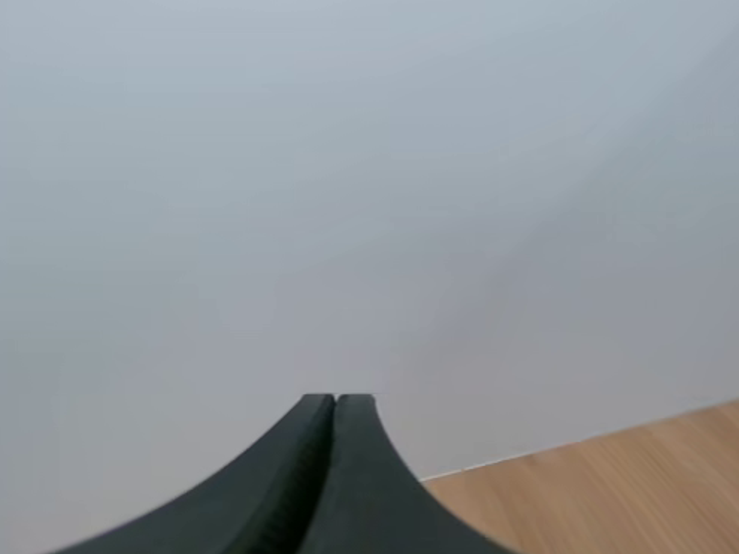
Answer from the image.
Prompt: Out of the point at [51, 44] and the point at [654, 369], which is closer in? Answer in a sentence.
Response: Between the point at [51, 44] and the point at [654, 369], the one closer to the camera is the point at [51, 44].

Prompt: How far into the scene is the point at [708, 460], counting from the camera? In mm, please. No need to be exact. Answer in a sentence.
Response: The z-distance from the camera to the point at [708, 460] is 537 millimetres.

Prompt: How far does the camera sit from the point at [79, 472]? In mm, please. No need to be exact. Answer in a sentence.
Response: From the lens, the point at [79, 472] is about 529 millimetres away.

Prompt: Taking depth into account, what's the distance between the point at [51, 44] and the point at [121, 336]? In mm, please. No need to be exact. Reply in plain English.
Response: Straight-line distance, the point at [51, 44] to the point at [121, 336]: 222 millimetres.

Prompt: Guess how far the point at [329, 347] is from the lens. In mm, please. No need to be exact. Answer in a sentence.
Response: The camera is separated from the point at [329, 347] by 513 millimetres.

Prompt: What depth does the camera see the point at [557, 196] at? In mm, please. No need to be exact. Answer in a sentence.
Response: Measured from the camera, the point at [557, 196] is 487 millimetres away.

Prompt: Tell me the distance from the viewpoint to the point at [121, 336]. In mm, please. No need to be exact. Tell me briefly.
Response: The point at [121, 336] is at a depth of 480 millimetres.

